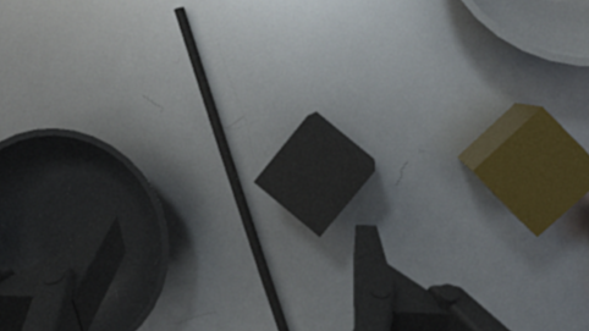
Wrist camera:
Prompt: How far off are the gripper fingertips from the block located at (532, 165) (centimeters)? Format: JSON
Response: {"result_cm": 11.5}

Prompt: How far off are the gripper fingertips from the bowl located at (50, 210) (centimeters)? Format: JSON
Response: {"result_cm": 15.1}

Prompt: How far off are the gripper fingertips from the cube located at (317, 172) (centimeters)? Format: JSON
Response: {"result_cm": 7.0}

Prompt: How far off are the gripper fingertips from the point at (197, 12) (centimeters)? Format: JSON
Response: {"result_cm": 13.4}

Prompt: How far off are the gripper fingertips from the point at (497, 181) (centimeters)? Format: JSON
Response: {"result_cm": 10.5}

